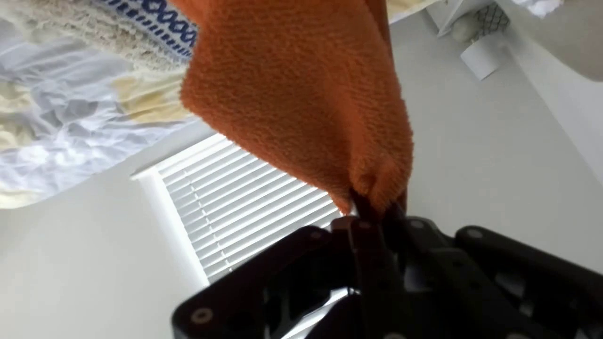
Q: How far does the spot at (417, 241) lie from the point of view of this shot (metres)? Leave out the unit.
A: 0.11
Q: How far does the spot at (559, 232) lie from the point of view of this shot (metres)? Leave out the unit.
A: 1.35
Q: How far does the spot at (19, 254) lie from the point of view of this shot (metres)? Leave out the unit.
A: 1.52
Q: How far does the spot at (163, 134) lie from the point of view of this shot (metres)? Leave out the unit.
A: 1.21
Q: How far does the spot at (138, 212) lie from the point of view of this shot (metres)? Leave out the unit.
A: 1.51
